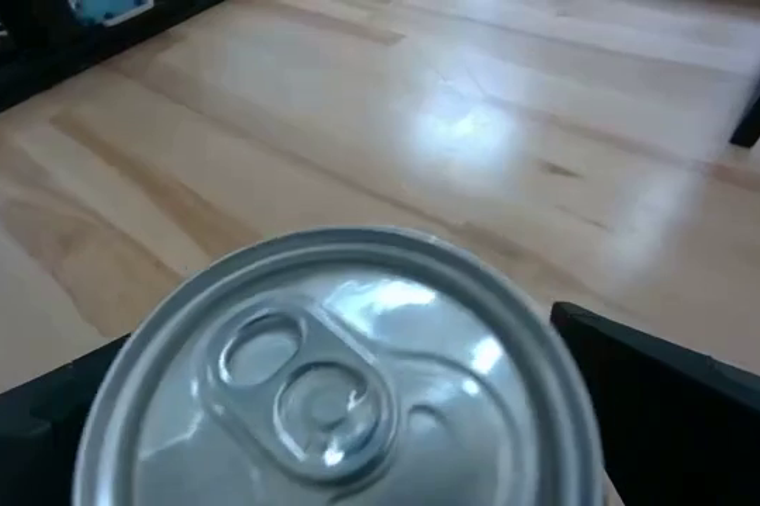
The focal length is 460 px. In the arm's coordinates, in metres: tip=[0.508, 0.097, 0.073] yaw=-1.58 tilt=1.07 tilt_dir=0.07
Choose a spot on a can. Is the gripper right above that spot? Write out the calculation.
Can: at (346, 373)
Spot straight below the gripper: (405, 438)
Offset right in the image ~ -0.005 m
Offset up in the image ~ -0.028 m (as if seen from straight overhead; perspective puts the point's pixel above the landing spot)
Image right, in the arm's axes = (cos(yaw), sin(yaw)) = (cos(-1.58), sin(-1.58)) = (-0.009, -1.000)
Image up, in the arm's axes = (-sin(yaw), cos(yaw)) = (1.000, -0.009)
Move = offset right * image right + offset up * image up = -0.005 * (-0.009, -1.000) + (-0.028) * (1.000, -0.009) = (-0.028, 0.005) m
Target = tip + move = (0.508, 0.097) + (-0.028, 0.005) = (0.480, 0.102) m
Length of the move = sqrt((-0.028)**2 + 0.005**2) = 0.028 m
Lined up (within 0.02 m)? 0.028 >= 0.02, so no
